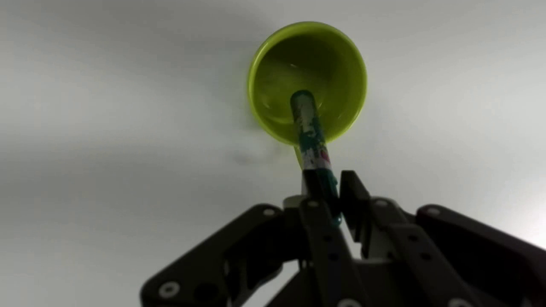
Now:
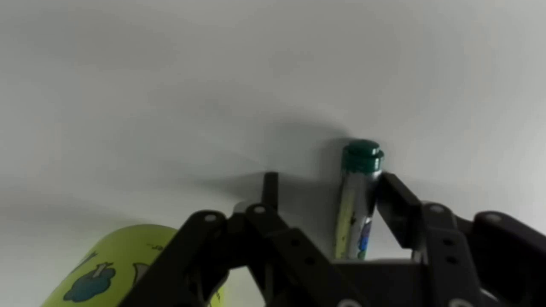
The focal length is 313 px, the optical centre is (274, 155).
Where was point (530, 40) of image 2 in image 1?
out of view
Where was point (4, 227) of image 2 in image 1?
[219, 26]
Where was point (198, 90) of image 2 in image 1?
out of view
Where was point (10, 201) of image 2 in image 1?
[231, 11]
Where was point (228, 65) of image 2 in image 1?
out of view
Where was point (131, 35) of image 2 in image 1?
out of view
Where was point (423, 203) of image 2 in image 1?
on the gripper
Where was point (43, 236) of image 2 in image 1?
[238, 39]
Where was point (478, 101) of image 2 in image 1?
[479, 23]
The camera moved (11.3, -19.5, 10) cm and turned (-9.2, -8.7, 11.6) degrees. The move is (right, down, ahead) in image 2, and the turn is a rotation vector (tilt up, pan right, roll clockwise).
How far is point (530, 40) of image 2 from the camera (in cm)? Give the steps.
Match in image 1: out of view, so can't triangulate
Estimated depth ≈ 14.4 cm
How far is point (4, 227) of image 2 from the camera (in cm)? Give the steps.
Match in image 1: (219, 26)
Lens distortion: small
Corrected for the turn = (219, 26) rotated by (9.2, 8.7, -11.6) degrees = (233, -23)
Shift in y = -23 - 227 = -250 px
Pixels from centre = -23 - 155 = -178 px
Depth = (focal length · move down - pixels from centre · move ahead) / shift = (313 · (-19.5) - (-178) · 10) / (-250) = (-6103.5 - (-1780)) / (-250) = -4323.5 / (-250) = 17.3 cm
